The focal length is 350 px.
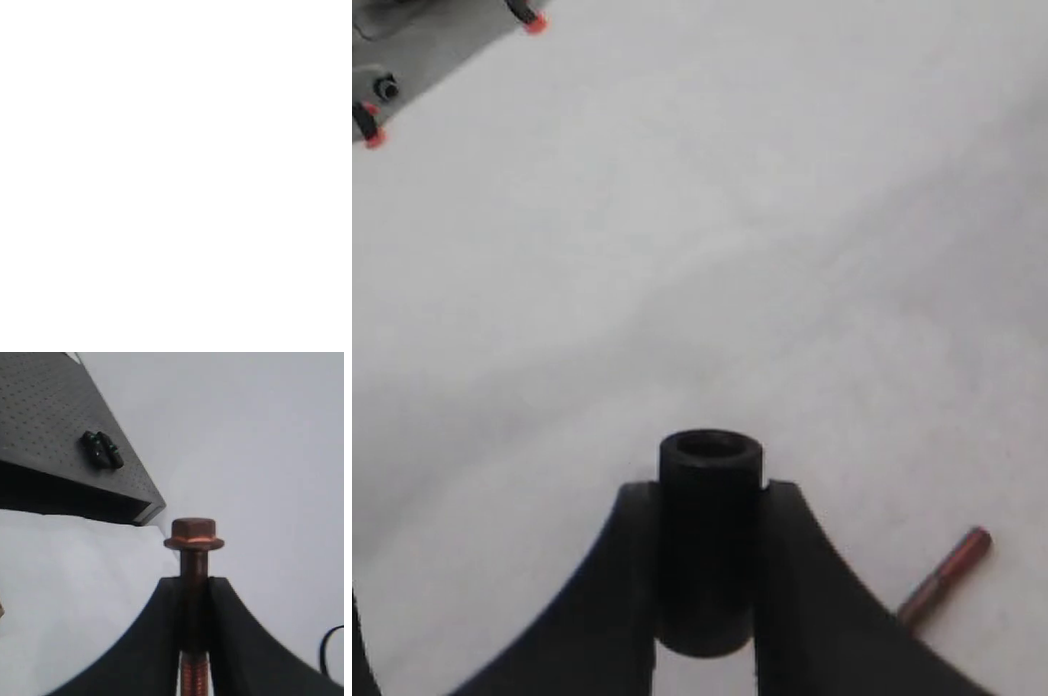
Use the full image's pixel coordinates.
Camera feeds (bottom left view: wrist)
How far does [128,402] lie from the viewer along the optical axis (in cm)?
103.1

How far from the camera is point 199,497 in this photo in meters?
0.887

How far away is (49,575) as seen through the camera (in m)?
0.535

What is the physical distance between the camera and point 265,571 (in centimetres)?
78.9

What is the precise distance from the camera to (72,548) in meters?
0.615

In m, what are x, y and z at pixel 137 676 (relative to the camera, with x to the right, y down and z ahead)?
(-0.006, 0.027, 0.066)

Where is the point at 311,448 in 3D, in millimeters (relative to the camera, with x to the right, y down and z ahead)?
(304, -165, 754)

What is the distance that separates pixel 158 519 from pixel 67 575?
16.08 inches

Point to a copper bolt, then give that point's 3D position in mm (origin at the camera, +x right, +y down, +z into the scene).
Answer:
(193, 539), at (7, 5, 106)

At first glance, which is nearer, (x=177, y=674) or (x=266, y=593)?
(x=177, y=674)

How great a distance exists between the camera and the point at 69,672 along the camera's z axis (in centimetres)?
46.3

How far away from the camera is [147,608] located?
0.312 ft

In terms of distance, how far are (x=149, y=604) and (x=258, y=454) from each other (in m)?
0.771

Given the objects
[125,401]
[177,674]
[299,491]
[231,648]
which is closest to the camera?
[231,648]

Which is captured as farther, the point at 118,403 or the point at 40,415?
the point at 118,403

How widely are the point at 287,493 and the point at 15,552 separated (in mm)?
554

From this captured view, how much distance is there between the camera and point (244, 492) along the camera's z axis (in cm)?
82.9

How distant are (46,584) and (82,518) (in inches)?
7.94
